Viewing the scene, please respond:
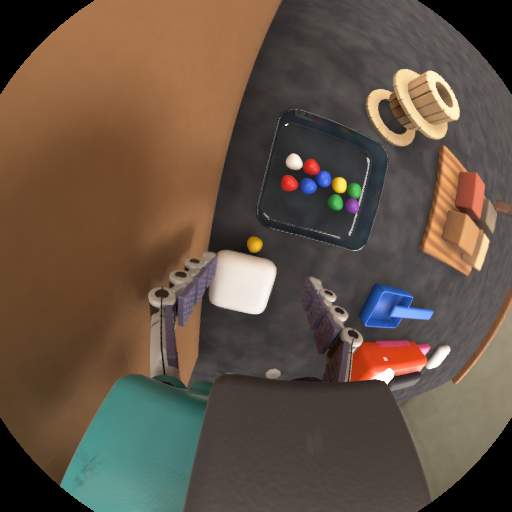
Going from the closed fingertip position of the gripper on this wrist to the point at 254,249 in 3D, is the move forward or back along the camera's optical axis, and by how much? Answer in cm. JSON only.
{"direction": "forward", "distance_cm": 9.2}

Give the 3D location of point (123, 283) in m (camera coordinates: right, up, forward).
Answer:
(-0.067, -0.014, 0.075)

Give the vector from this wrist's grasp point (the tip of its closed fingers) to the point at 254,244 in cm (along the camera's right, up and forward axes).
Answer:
(-0.6, 3.8, 9.0)

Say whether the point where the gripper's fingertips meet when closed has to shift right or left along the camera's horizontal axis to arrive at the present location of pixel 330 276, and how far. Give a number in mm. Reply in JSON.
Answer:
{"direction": "right", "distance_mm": 114}

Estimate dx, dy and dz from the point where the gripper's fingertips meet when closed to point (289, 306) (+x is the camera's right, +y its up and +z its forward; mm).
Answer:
(52, -61, 143)

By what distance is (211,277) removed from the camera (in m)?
0.15

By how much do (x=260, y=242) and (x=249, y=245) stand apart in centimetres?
1.5

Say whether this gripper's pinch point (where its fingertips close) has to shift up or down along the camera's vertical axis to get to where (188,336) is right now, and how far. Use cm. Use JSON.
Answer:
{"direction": "down", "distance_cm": 9.3}

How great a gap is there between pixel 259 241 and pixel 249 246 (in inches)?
0.58

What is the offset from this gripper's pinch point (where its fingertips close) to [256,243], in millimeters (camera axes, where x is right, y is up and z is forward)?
(-3, 39, 90)

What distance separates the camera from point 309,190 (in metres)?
0.21

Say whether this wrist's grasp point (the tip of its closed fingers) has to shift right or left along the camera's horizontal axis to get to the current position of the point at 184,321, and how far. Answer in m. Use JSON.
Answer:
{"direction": "left", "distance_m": 0.045}

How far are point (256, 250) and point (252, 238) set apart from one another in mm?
17

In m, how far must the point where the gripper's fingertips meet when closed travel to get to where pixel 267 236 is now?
0.12

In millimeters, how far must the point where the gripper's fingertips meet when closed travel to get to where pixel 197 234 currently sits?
92

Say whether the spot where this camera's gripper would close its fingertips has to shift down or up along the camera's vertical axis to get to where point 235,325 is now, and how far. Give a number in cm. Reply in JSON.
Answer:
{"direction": "down", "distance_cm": 10.1}

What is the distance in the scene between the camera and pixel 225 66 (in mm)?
95

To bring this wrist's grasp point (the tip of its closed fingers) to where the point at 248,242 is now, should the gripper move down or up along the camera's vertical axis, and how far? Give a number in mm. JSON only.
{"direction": "up", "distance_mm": 41}

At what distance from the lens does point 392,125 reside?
0.593 ft

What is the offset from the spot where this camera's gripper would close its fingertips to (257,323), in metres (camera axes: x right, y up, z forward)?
(-0.001, -0.096, 0.158)
